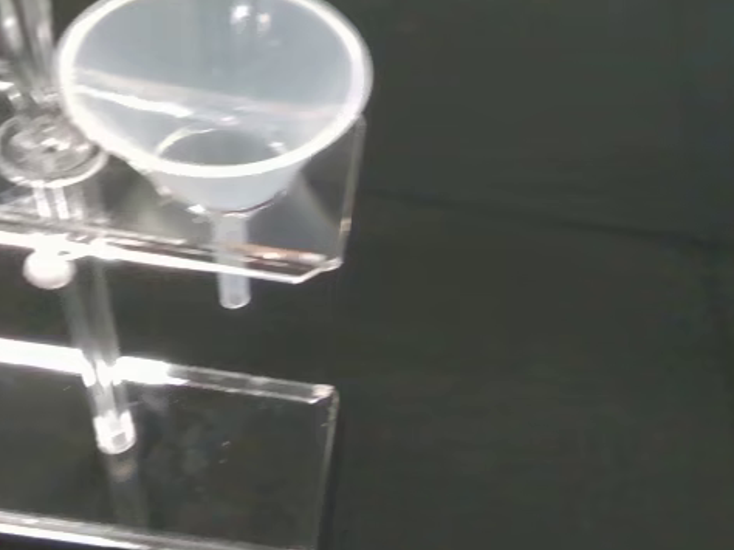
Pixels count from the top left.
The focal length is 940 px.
how much farther the surface at (x=420, y=220) is than the surface at (x=98, y=505) (centimetres): 15
the surface at (x=61, y=516) range from camera (centimetres): 42
Euclidean distance the surface at (x=61, y=516) to the surface at (x=10, y=512) (centimetres): 2
the surface at (x=10, y=512) depth from viewpoint (centimetres): 42
range to the surface at (x=442, y=505) (centimetres): 44
the surface at (x=98, y=505)–the surface at (x=33, y=357) distance (centimetres): 9
farther item, the surface at (x=631, y=19) vs the surface at (x=33, y=357): surface at (x=631, y=19)
